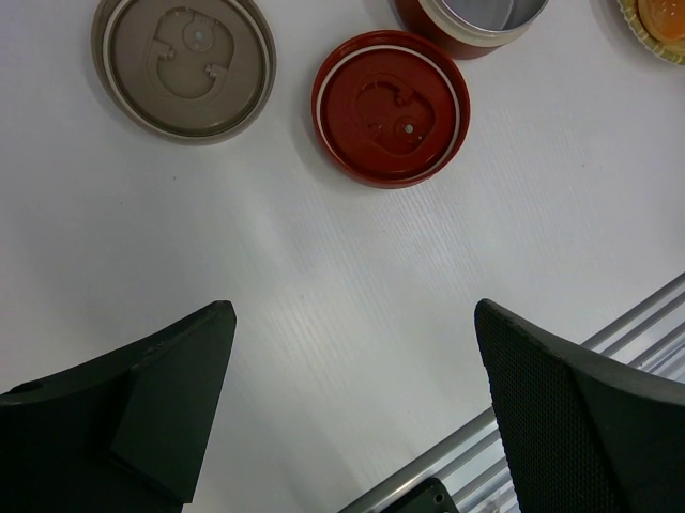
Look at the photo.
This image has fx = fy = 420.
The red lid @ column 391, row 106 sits 317 mm from the camera.
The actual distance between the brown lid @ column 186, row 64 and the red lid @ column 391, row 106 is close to 148 mm.
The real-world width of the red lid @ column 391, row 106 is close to 116 mm.
